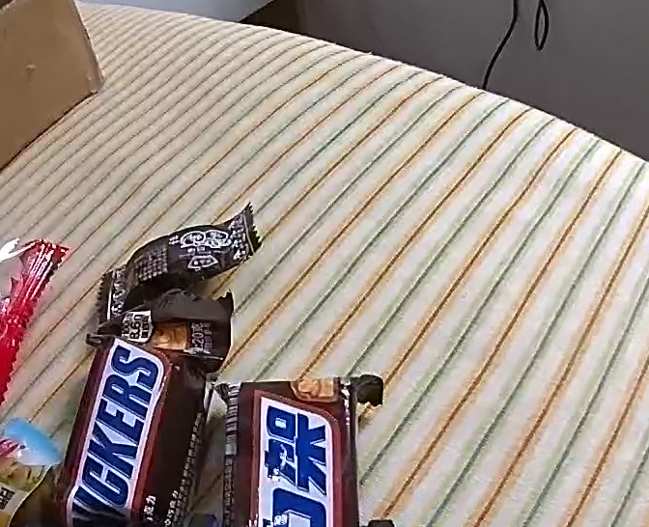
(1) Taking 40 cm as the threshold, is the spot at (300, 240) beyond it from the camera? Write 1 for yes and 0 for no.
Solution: 0
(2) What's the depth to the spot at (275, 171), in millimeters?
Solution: 195 mm
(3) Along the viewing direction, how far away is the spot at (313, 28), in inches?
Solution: 25.7 in
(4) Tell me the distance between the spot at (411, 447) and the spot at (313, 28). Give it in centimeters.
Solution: 61.0 cm
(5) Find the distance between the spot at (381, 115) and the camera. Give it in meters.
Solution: 0.210 m
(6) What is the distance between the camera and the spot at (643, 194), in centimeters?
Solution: 17.7 cm
